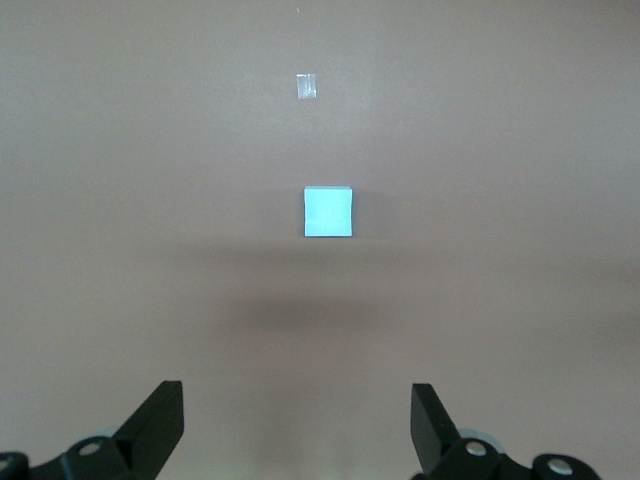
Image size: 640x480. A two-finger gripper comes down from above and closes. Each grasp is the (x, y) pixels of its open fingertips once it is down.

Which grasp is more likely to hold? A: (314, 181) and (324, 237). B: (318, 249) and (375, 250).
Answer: A

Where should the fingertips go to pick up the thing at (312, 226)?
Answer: [[298, 210], [356, 209]]

